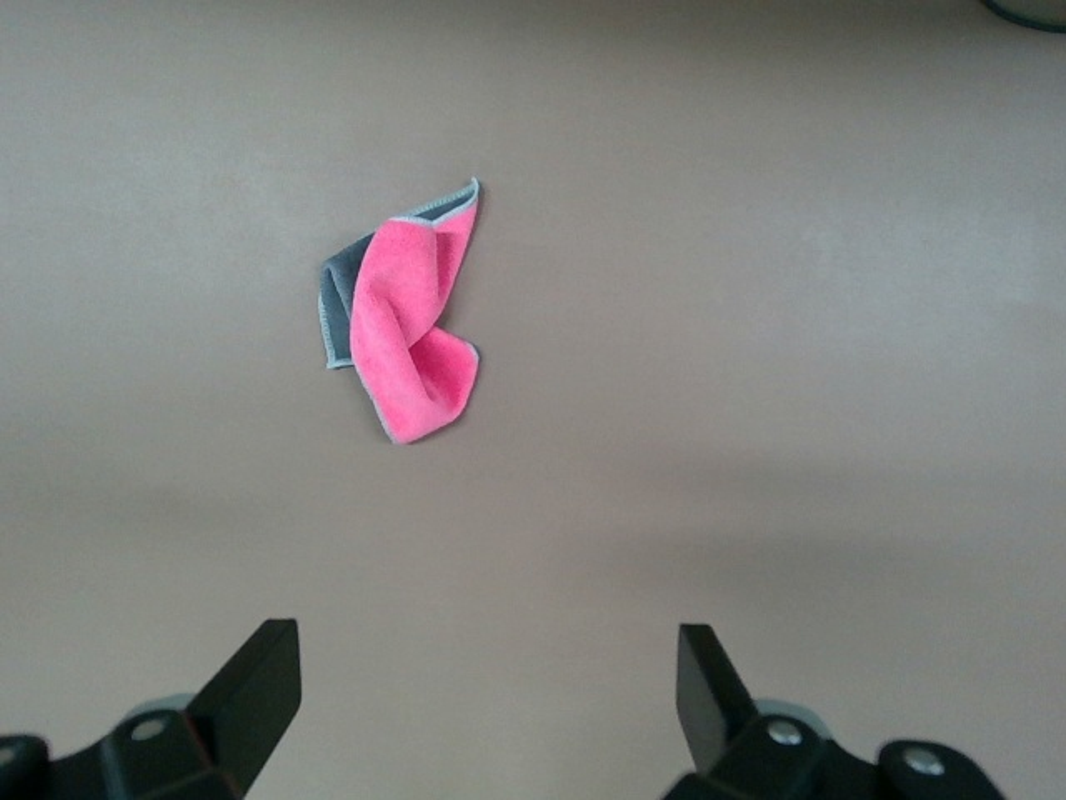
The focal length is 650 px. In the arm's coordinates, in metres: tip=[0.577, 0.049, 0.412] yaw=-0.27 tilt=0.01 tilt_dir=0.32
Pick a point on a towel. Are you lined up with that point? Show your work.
Towel: at (387, 284)
Going straight down, the gripper lands at: (517, 418)
Gap right in the image ~ -0.101 m
Gap up in the image ~ 0.114 m
Image right, in the arm's axes = (cos(yaw), sin(yaw)) = (cos(-0.27), sin(-0.27)) = (0.964, -0.267)
Image up, in the arm's axes = (-sin(yaw), cos(yaw)) = (0.267, 0.964)
Move = gap right * image right + gap up * image up = -0.101 * (0.964, -0.267) + 0.114 * (0.267, 0.964) = (-0.067, 0.137) m
Target = tip + move = (0.577, 0.049) + (-0.067, 0.137) = (0.510, 0.186) m
Distance to move = sqrt((-0.067)**2 + 0.137**2) = 0.153 m
Lined up (within 0.02 m)? 0.153 >= 0.02, so no
